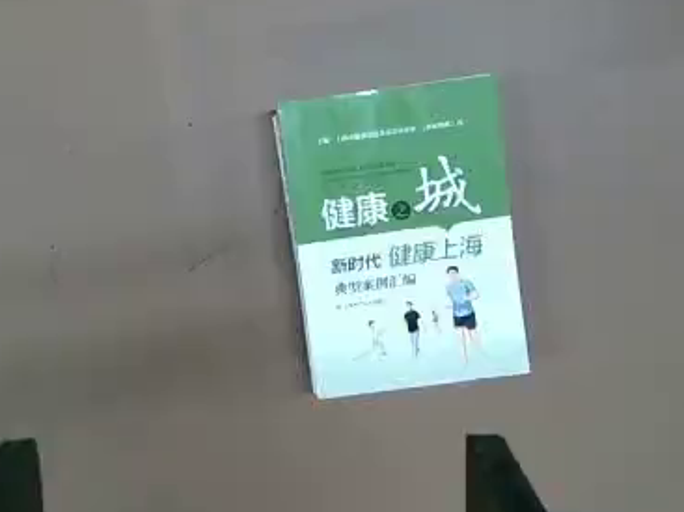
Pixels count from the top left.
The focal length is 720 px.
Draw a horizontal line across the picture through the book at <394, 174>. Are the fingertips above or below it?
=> Below
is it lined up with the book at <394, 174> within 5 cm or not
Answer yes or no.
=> No
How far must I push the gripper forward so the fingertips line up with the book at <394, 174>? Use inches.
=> 16.6 in
